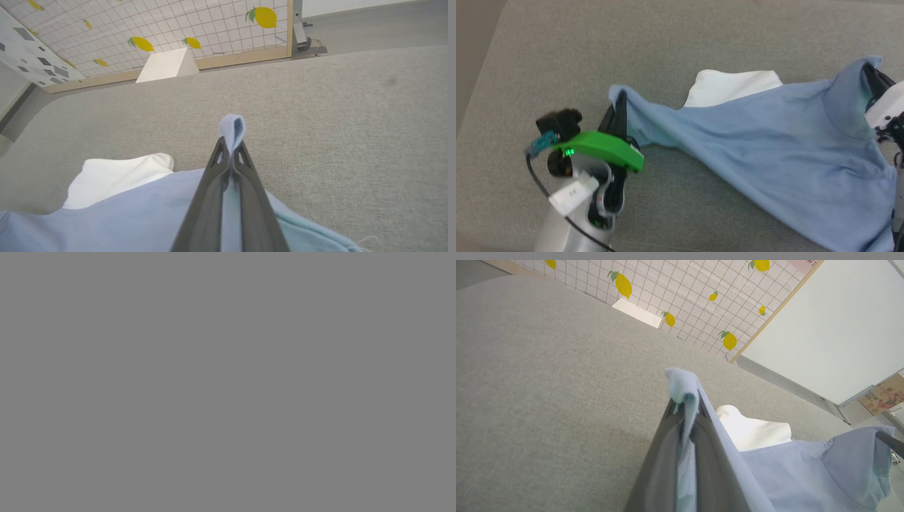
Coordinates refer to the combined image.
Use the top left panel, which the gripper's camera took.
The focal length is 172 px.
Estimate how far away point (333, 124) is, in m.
0.199
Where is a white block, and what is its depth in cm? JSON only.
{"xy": [167, 65], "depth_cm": 78.0}
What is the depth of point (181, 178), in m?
0.190
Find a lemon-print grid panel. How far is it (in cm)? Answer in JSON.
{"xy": [175, 24], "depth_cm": 72.1}
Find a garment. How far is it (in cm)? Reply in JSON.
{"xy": [122, 220], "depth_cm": 18.1}
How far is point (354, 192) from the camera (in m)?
0.158
